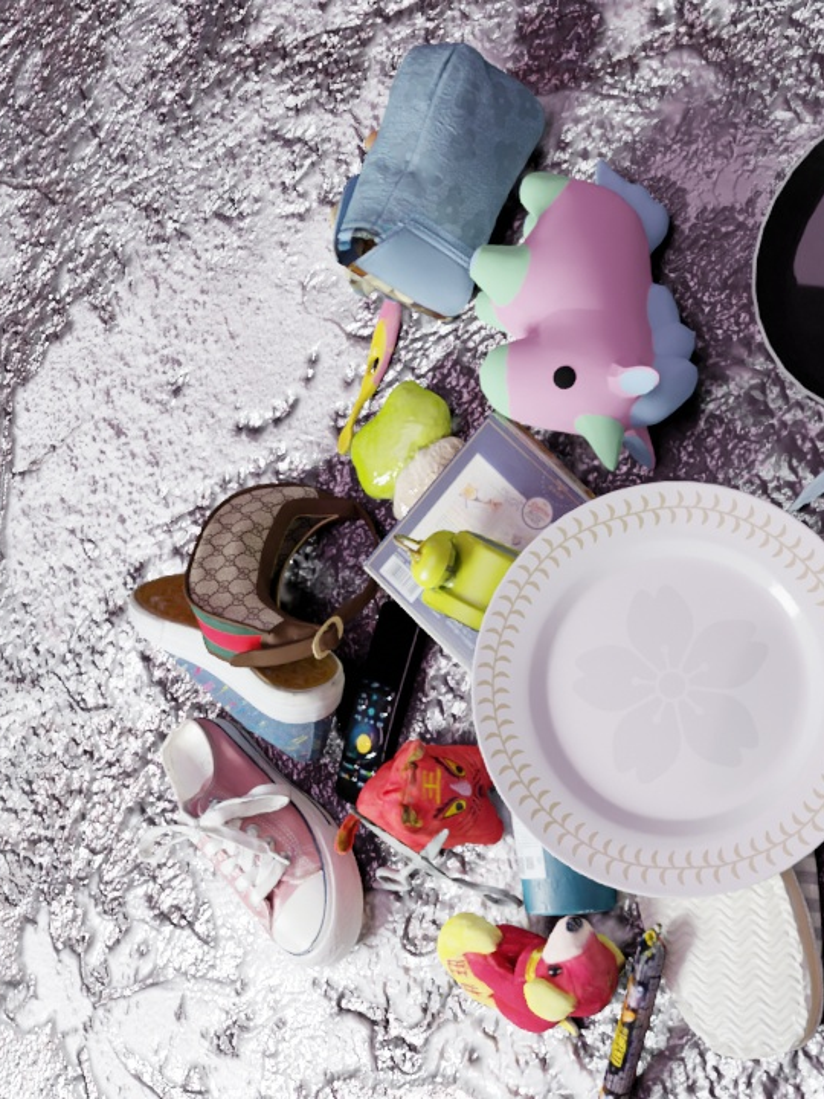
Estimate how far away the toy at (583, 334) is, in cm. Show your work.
Edge pixels: (603, 162), (603, 465)
Real span across the line of sight ≈ 20.5 cm
Span in the image = 465 - 162 = 303 px
Focal length ≈ 1400 px
Depth = focal length × real span / span in the image = 1400 × 20.5 / 303 = 94.7 cm
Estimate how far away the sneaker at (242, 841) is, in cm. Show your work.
Edge pixels: (162, 758), (363, 924)
Real span across the line of sight ≈ 19.3 cm
Span in the image = √((363 - 162)² + (924 - 758)²) = 261 px
Depth = focal length × real span / span in the image = 1400 × 19.3 / 261 = 103.5 cm
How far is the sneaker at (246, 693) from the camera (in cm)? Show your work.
Edge pixels: (129, 608), (333, 718)
Real span across the line of sight ≈ 18.1 cm
Span in the image = √((333 - 129)² + (718 - 608)²) = 232 px
Depth = focal length × real span / span in the image = 1400 × 18.1 / 232 = 109.2 cm
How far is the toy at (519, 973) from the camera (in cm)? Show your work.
Edge pixels: (437, 955), (624, 961)
Real span across the line of sight ≈ 11.8 cm
Span in the image = √((624 - 437)² + (961 - 955)²) = 187 px
Depth = focal length × real span / span in the image = 1400 × 11.8 / 187 = 88.3 cm
